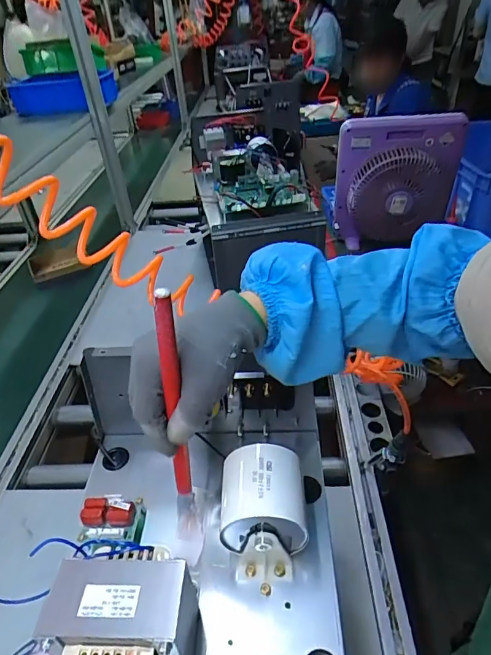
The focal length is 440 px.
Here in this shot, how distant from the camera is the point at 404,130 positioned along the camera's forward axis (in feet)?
3.558

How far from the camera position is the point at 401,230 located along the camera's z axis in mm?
1227

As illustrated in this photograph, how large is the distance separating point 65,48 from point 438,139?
107.1 centimetres

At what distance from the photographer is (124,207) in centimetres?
148.8

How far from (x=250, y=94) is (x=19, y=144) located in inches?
31.59

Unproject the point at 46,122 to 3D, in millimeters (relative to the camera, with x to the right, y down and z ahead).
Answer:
(-566, -583, 1244)

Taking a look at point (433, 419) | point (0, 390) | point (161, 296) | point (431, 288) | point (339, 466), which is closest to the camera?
point (161, 296)

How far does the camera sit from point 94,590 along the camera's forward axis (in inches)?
12.41

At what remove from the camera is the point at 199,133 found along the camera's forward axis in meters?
1.235

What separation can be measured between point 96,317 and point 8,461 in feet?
1.290

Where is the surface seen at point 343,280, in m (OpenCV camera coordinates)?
(0.079, -0.038, 0.354)

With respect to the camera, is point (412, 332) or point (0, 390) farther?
point (0, 390)

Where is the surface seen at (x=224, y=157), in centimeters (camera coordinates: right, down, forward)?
(-5.2, -42.5, 109.4)

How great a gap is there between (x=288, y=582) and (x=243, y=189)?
883 mm

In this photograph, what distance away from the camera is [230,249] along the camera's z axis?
971 millimetres

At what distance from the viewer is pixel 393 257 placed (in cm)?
37.1

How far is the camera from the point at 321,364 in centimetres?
37.9

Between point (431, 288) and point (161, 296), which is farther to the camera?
point (431, 288)

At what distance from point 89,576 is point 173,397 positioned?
146 mm

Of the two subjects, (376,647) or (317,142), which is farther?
(317,142)

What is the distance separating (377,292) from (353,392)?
0.543m

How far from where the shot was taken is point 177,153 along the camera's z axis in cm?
211.1

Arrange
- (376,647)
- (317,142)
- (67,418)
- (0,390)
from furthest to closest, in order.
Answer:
(317,142), (0,390), (67,418), (376,647)
